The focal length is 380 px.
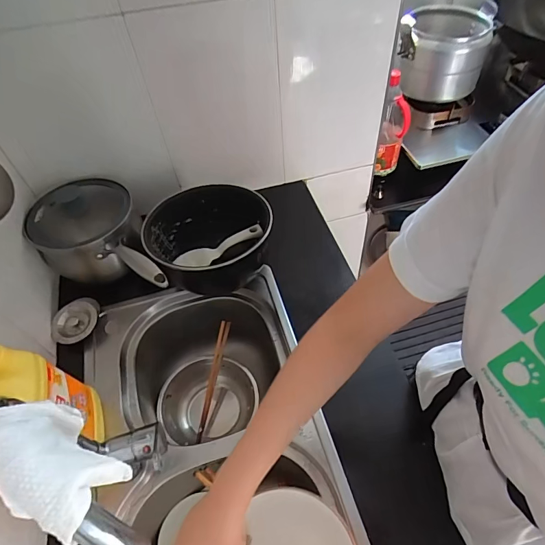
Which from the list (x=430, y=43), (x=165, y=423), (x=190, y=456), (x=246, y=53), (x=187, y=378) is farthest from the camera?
(x=430, y=43)

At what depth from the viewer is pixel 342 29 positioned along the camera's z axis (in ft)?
2.872

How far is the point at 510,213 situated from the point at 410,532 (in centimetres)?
67.3

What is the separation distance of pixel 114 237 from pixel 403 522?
0.756 meters

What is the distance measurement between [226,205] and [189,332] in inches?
11.67

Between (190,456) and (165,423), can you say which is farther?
(165,423)

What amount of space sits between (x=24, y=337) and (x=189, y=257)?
30.6 cm

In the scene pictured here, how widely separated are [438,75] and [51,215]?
3.292 feet

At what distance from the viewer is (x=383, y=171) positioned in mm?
1107

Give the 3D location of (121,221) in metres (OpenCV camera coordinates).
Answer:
(-0.286, -0.096, 0.748)

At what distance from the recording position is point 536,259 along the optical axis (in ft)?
0.801

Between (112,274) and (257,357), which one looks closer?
(112,274)

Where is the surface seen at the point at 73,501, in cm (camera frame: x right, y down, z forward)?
(-13.3, 15.4, 25.7)

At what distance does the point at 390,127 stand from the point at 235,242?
569 millimetres

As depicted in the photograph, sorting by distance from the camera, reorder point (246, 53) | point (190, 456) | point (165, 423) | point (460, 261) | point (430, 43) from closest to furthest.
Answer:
1. point (460, 261)
2. point (190, 456)
3. point (165, 423)
4. point (246, 53)
5. point (430, 43)

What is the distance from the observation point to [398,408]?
0.756 m

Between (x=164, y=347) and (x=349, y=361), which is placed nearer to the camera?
(x=349, y=361)

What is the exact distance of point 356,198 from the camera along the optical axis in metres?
1.078

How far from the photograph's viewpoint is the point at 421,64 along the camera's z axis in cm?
102.6

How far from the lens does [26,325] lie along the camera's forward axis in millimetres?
674

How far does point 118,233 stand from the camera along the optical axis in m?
0.749

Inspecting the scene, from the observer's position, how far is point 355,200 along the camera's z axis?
108.5cm

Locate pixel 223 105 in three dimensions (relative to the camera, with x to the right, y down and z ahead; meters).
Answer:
(-0.137, -0.472, 1.115)
